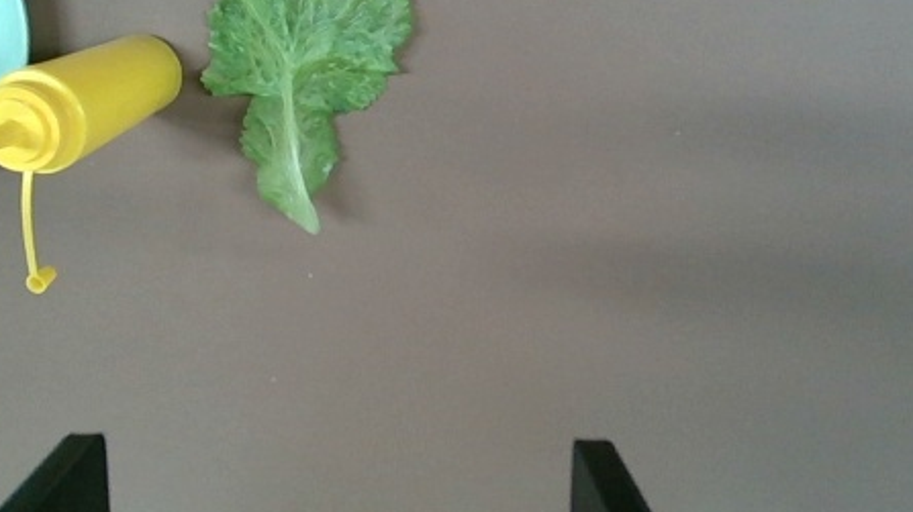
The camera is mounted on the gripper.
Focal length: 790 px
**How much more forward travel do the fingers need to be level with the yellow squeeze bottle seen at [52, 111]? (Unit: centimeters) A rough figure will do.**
18 cm

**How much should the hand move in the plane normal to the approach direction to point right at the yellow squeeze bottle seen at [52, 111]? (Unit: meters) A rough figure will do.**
left: 0.14 m, up: 0.06 m

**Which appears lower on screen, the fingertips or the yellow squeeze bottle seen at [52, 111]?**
the fingertips

